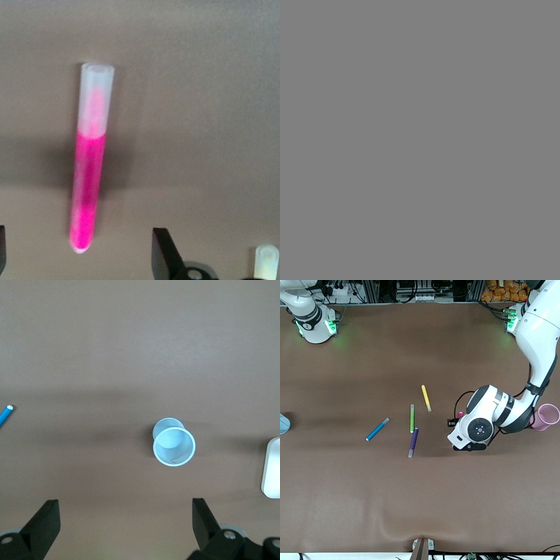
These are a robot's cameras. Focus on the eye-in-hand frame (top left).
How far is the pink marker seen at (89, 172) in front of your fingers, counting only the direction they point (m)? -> The pink marker seen at (89, 172) is 0.015 m ahead.
